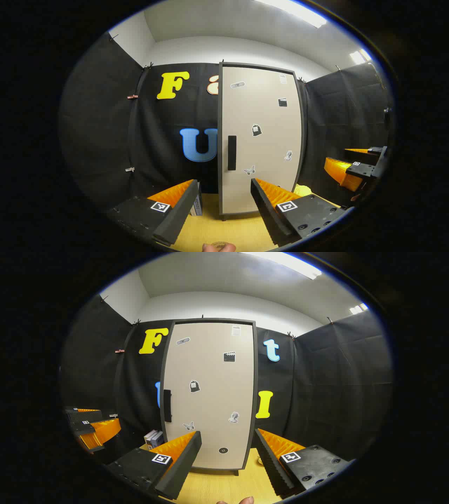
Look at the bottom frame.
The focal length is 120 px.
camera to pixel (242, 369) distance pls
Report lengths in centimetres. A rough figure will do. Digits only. 38
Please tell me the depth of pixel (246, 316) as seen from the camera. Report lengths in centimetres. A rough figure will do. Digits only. 117
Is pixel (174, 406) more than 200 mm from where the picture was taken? yes
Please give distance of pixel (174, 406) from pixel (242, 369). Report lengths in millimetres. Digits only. 283
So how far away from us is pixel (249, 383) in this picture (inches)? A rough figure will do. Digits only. 15
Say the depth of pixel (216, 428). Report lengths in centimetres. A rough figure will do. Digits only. 36
